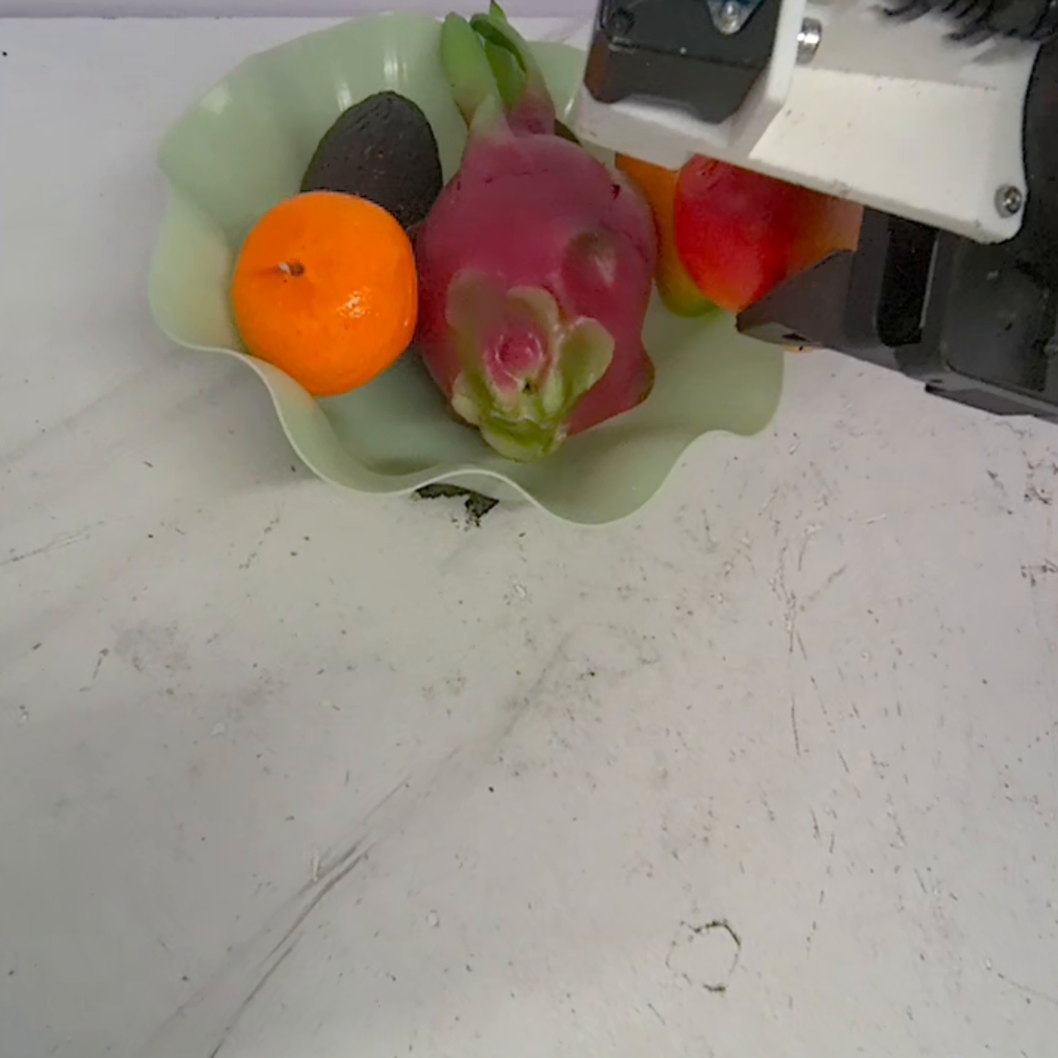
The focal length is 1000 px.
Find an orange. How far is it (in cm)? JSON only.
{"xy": [325, 278], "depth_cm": 30.2}
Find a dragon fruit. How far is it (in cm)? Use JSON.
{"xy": [533, 235], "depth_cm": 31.2}
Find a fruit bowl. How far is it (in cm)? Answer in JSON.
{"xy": [721, 364], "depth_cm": 36.6}
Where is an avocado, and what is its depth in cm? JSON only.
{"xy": [376, 161], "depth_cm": 36.0}
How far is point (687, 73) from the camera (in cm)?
18.9
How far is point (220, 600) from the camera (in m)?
0.33
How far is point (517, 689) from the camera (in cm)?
33.3
